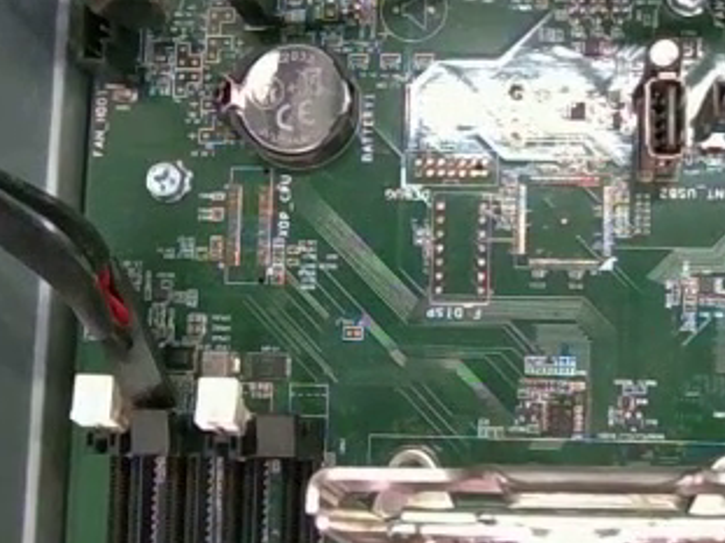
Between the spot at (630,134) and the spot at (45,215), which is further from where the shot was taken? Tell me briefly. the spot at (630,134)
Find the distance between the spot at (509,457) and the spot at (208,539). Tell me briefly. Around 0.054 meters, point to point.
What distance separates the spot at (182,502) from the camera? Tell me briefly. Depth: 0.164 meters.
